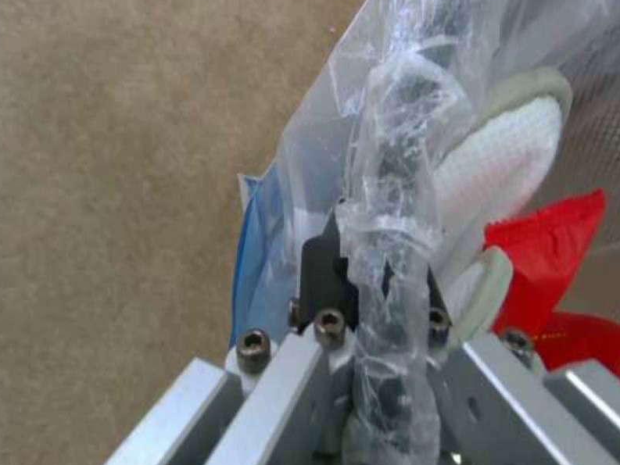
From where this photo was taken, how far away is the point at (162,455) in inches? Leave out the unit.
2.6
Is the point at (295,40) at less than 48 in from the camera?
Yes
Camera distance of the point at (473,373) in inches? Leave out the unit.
3.3
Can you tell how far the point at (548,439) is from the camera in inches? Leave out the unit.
2.5
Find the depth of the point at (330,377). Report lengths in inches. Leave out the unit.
3.6
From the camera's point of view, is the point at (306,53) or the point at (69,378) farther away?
point at (306,53)
